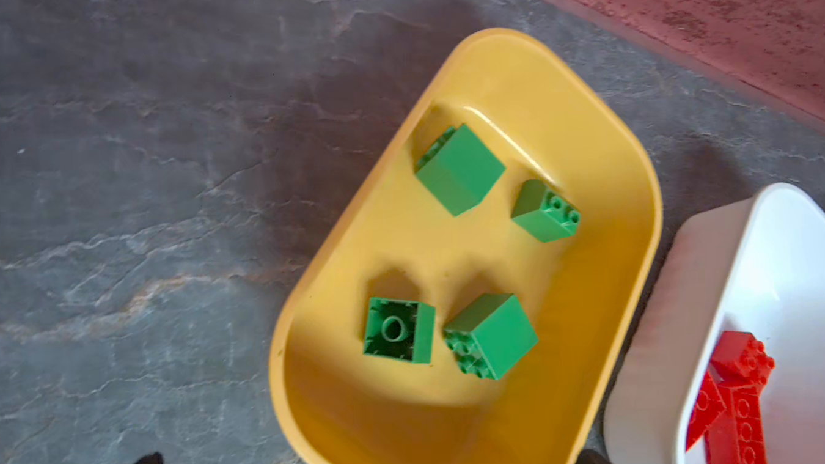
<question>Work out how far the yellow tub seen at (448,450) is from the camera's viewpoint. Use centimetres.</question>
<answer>25.1</answer>
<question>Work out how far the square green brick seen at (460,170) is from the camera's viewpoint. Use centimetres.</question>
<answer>24.9</answer>
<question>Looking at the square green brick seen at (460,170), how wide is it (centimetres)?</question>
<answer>4.2</answer>
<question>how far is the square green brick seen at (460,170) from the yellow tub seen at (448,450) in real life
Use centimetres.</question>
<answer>15.9</answer>
